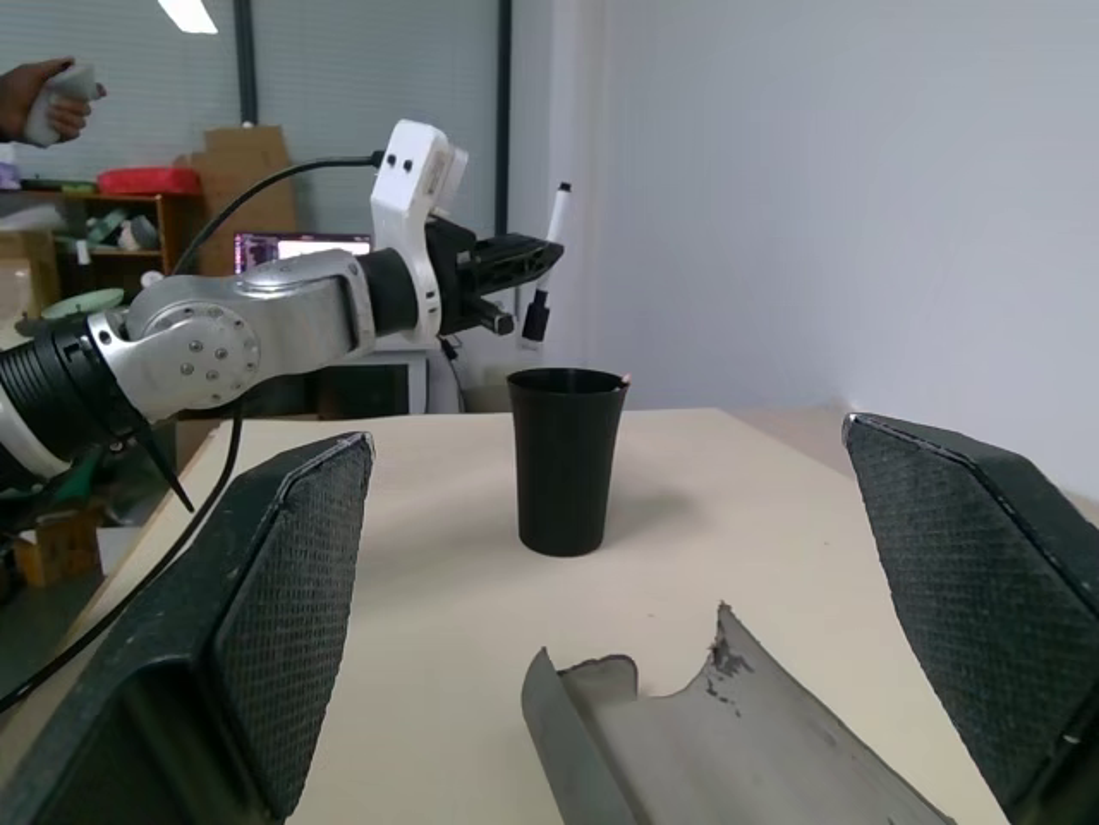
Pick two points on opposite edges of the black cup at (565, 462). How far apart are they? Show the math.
Real size ~ 6.5 cm
Edges: (517, 462), (612, 462)
Size in the image = 612 - 517 = 95 px
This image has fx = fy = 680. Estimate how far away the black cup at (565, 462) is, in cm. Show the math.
Distance = focal length * real size / size in the image = 680 * 6.5 / 95 = 46.5 cm
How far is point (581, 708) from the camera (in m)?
0.298
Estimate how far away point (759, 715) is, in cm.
28.4
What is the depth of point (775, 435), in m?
0.739
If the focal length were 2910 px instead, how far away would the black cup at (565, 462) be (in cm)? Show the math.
Distance = focal length * real size / size in the image = 2910 * 6.5 / 95 = 199.1 cm
